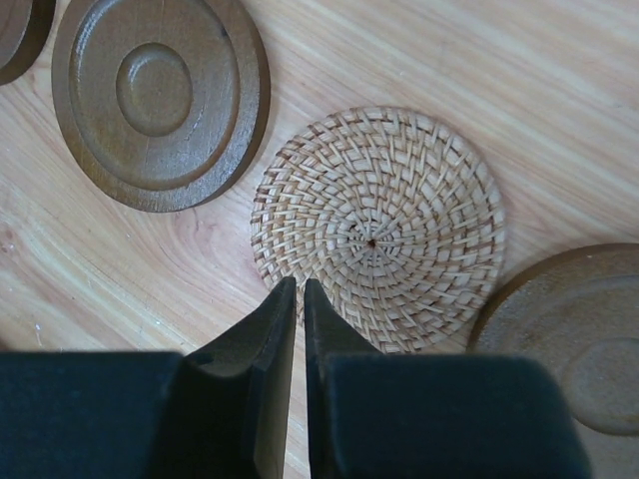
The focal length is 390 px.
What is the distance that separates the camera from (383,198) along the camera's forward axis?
15.5 centimetres

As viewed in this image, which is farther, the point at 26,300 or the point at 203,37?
the point at 26,300

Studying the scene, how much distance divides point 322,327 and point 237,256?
3.99 inches

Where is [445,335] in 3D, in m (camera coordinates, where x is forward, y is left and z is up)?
(0.160, -0.053, -0.041)

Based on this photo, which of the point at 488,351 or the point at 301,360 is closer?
the point at 488,351

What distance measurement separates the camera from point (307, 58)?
15.9cm

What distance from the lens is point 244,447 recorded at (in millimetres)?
64

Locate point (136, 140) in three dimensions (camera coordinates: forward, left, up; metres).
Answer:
(0.179, 0.084, 0.045)

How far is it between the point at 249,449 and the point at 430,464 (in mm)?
46

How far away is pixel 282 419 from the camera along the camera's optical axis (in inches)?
4.23

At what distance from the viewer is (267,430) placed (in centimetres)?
7.4

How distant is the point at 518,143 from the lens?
0.144 metres

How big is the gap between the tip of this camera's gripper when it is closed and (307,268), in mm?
23

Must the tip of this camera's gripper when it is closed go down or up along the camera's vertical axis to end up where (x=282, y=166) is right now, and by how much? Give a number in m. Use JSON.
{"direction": "up", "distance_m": 0.050}

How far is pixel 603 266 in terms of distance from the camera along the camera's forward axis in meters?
0.138

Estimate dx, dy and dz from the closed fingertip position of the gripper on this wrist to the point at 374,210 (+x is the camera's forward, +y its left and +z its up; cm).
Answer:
(0.9, -3.0, 3.1)

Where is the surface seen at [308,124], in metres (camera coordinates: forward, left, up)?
(0.164, 0.004, 0.048)

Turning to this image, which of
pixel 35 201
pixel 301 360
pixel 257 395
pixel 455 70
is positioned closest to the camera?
pixel 257 395

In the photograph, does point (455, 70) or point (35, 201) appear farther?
point (35, 201)

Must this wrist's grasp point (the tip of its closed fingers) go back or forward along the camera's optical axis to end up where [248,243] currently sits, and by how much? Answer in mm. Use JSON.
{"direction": "forward", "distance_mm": 34}

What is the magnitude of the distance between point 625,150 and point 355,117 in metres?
0.096

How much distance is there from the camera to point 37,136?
205 mm

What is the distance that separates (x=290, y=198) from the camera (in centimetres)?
16.7

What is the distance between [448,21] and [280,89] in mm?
70

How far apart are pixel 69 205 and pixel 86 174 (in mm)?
33

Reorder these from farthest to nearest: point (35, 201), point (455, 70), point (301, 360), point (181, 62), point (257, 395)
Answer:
point (35, 201) → point (301, 360) → point (181, 62) → point (455, 70) → point (257, 395)

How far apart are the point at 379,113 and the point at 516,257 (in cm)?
7.8
